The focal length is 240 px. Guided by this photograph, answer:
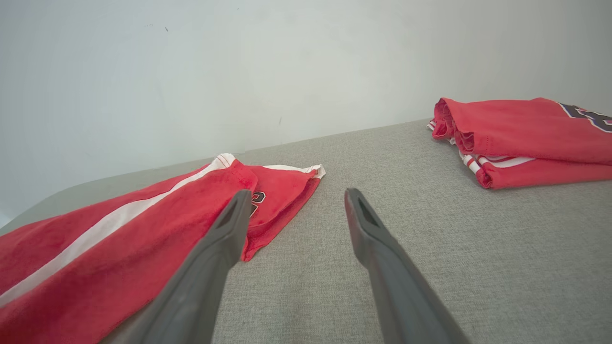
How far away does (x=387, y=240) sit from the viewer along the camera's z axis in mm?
80

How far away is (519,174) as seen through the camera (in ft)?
0.710

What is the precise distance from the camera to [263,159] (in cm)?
39.0

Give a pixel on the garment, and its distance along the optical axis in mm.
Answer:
(120, 248), 186 mm

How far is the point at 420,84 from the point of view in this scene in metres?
0.527

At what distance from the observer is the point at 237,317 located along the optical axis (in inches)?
6.65

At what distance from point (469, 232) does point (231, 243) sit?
0.634 feet

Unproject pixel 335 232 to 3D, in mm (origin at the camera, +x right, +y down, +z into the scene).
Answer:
(26, 39, 216)

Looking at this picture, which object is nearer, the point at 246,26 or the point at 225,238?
the point at 225,238

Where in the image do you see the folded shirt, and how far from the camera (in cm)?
(516, 139), 23.4 cm

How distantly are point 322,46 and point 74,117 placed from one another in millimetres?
674

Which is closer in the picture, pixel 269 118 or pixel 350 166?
pixel 350 166

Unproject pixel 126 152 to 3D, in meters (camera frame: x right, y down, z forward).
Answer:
(-0.512, -0.107, 0.648)

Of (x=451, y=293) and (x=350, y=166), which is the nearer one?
(x=451, y=293)

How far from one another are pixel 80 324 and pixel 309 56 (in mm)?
551

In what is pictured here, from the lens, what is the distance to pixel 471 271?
165mm

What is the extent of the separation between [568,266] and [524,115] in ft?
0.687

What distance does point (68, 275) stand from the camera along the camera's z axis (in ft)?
0.575

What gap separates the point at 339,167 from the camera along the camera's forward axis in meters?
0.309
